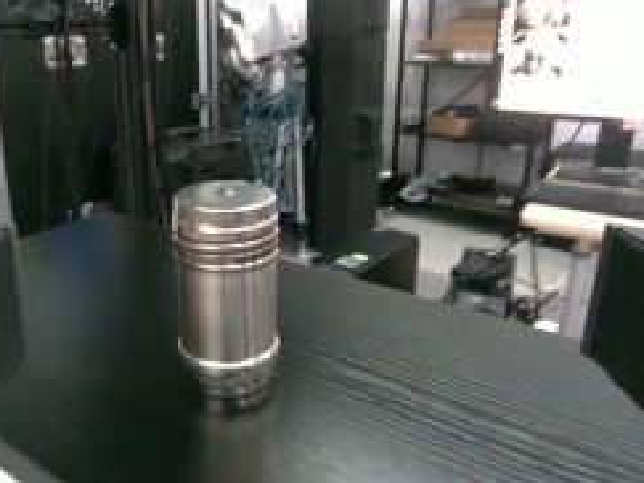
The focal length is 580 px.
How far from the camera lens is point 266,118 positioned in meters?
2.420

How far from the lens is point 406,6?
2.862 metres

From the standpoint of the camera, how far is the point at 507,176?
318.5 centimetres

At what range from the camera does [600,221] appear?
1.228 metres

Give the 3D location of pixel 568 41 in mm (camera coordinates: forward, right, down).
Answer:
(1454, 595, -490)

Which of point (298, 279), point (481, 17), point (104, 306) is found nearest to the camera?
point (104, 306)

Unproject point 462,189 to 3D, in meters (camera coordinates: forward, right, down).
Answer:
(3.145, 0.729, -0.278)

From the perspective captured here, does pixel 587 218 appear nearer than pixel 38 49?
Yes

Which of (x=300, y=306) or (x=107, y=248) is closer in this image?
(x=300, y=306)

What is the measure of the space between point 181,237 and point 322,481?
0.316ft

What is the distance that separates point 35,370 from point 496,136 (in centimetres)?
288.2

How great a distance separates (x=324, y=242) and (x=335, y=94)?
66.5 cm

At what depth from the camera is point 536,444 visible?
21.7cm

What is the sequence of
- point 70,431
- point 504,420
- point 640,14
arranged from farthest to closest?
point 640,14, point 504,420, point 70,431

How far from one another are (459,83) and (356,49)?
1040mm

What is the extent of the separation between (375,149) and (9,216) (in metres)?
1.539

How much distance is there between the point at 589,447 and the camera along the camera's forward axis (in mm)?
218

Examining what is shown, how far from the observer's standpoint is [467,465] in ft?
0.672

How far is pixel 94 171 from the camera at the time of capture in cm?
207.2

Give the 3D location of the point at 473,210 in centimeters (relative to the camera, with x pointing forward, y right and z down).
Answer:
(302.6, 75.1, -16.0)

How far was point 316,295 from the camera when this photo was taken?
31.9cm

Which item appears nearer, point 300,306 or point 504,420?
point 504,420

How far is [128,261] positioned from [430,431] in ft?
0.696
